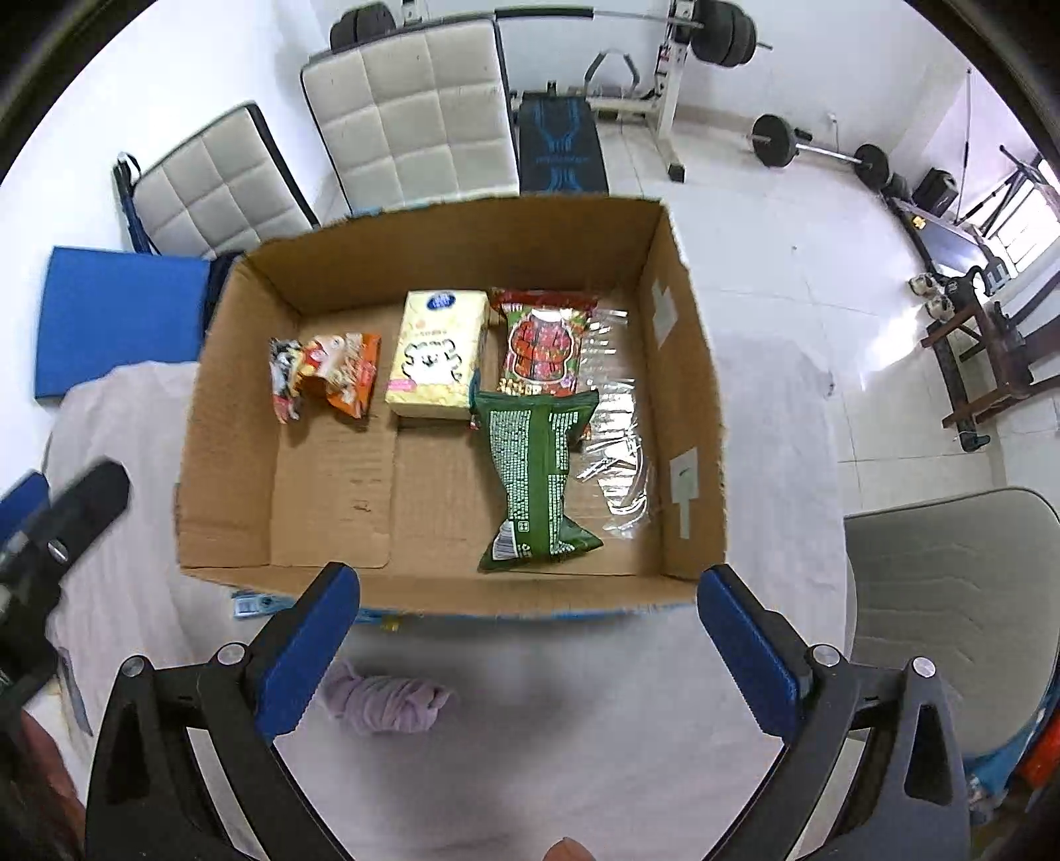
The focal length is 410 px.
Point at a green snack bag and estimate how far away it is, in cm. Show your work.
Position in the image: (536, 469)
Edges: (536, 395), (539, 562)
Apparent span = √((539 − 536)² + (562 − 395)²) = 167 px
Physical span ≈ 10.4 cm
Depth = focal length × physical span ÷ apparent span = 410 × 10.4 ÷ 167 = 25.5 cm
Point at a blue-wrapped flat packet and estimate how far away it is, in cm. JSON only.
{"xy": [265, 603], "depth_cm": 26.8}
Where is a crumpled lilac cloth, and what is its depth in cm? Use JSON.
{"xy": [385, 705], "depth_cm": 23.4}
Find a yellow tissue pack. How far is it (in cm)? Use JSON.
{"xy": [438, 354], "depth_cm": 27.1}
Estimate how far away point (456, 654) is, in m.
0.266
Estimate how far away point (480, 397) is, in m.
0.269
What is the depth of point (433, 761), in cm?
24.1
